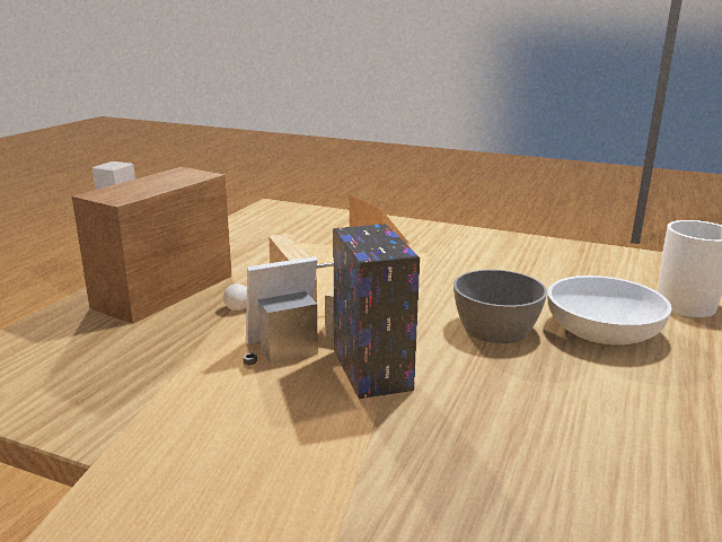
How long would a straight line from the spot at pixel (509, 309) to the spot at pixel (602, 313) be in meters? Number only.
0.163
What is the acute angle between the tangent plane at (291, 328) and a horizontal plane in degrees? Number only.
90
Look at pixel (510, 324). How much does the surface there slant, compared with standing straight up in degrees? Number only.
16
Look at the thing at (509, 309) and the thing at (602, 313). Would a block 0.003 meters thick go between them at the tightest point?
Yep
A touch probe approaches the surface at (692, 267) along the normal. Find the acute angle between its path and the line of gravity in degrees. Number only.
89
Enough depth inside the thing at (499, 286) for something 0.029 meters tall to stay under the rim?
Yep
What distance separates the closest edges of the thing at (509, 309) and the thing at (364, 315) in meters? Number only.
0.086
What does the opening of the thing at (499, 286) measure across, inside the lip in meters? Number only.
0.098
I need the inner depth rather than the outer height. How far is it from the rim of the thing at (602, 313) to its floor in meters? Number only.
0.039
